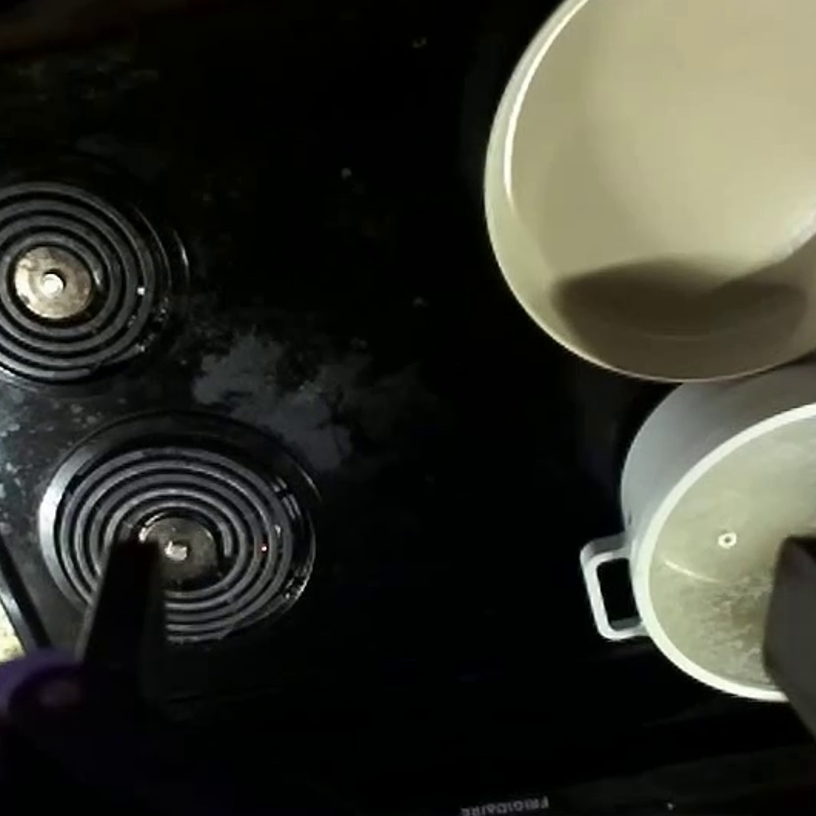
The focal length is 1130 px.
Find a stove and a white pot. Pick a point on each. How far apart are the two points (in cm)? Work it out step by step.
Stove: at (227, 365), depth ≈ 83.7 cm
White pot: at (815, 447), depth ≈ 73.9 cm
Gap in the image plane ≈ 39.3 cm
Depth gap = 83.7 - 73.9 = 9.8 cm
Straight-line distance = √(gap in the image plane² + depth gap²) = √(39.3² + 9.8²) = 40.5 cm
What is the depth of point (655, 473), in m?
0.779
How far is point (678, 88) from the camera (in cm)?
71.8
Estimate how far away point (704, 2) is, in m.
0.684
